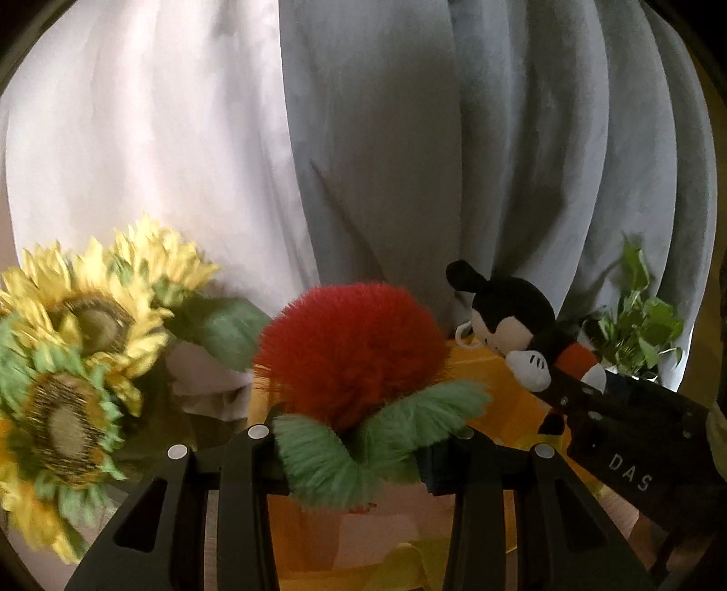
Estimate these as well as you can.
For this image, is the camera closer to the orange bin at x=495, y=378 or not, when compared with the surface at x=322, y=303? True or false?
False
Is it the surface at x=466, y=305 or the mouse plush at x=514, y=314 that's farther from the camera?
The surface at x=466, y=305
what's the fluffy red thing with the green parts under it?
it looks like a fuzzy red flower with green leaves.
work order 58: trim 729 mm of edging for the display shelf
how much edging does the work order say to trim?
it says to trim 729 mm of edging.
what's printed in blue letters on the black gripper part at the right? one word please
das, though the letters are white, not blue
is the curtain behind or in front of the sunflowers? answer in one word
behind
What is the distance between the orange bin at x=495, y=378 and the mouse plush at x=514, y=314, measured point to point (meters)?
0.155 meters
